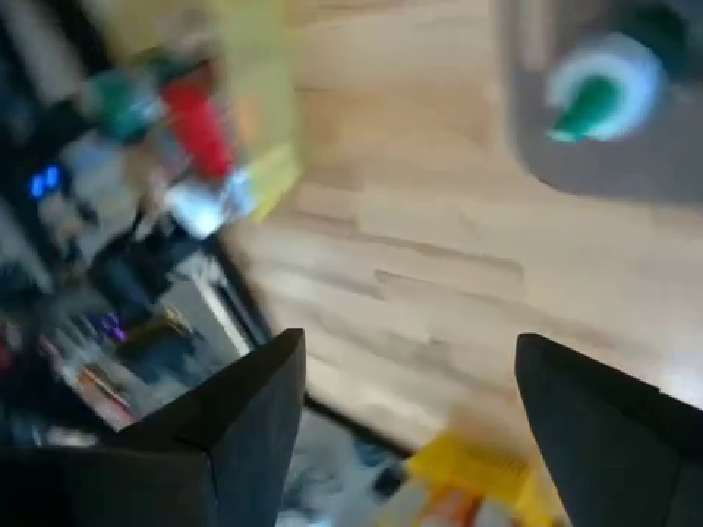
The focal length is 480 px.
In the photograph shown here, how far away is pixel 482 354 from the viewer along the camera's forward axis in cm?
43.5

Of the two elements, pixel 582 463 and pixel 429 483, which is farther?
pixel 429 483

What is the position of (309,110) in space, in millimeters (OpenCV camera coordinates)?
(-33, -120, 376)

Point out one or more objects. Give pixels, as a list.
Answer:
- green-capped bottle (596, 90)

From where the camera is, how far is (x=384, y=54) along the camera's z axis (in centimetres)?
30.1

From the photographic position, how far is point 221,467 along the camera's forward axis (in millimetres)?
63

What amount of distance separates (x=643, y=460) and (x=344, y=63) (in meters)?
0.313

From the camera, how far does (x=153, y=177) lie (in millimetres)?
368

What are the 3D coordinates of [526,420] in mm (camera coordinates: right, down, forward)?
(172, 155, 457)

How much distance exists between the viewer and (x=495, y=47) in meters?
0.253

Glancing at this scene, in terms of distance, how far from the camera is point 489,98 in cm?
27.3

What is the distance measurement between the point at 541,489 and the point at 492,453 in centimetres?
6.1

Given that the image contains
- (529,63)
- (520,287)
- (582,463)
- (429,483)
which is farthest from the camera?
(429,483)

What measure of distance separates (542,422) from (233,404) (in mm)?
60

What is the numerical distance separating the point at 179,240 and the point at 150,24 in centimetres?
33.3

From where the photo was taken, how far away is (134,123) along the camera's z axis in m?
0.347

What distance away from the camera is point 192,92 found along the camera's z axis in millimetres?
320

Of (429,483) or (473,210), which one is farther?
(429,483)
